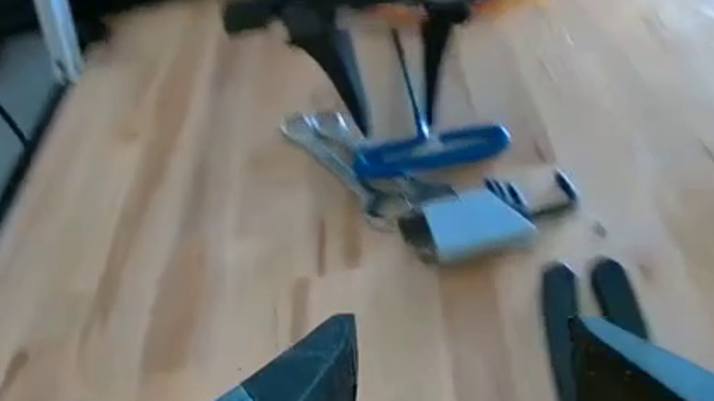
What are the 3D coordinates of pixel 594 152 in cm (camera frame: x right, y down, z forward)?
(15.3, -3.1, 34.4)

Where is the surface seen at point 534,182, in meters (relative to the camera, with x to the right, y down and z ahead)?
(0.112, -0.011, 0.340)

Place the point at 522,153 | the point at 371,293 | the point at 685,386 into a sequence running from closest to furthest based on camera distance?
the point at 685,386, the point at 371,293, the point at 522,153

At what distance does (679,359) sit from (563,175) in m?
0.27

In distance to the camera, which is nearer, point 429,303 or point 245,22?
point 429,303

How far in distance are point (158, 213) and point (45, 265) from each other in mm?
83

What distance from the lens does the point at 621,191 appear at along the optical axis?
1.044 feet

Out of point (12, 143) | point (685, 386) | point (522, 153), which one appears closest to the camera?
point (685, 386)

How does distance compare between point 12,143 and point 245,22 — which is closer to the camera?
point 245,22

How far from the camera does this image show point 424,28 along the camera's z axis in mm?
331

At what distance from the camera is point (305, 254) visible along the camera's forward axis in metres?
0.35

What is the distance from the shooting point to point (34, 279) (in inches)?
15.50

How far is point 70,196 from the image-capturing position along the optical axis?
447mm

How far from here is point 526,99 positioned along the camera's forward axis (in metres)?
0.39

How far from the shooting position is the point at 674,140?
33.5 centimetres

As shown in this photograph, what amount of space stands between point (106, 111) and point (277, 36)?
0.17 m

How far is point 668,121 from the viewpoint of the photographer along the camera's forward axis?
345mm

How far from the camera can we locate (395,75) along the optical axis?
449 millimetres

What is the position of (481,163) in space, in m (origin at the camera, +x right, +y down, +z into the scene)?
(0.083, -0.024, 0.361)

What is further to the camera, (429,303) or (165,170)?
(165,170)

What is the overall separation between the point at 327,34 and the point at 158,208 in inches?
7.03

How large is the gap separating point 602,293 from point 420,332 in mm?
97

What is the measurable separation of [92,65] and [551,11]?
0.44 m
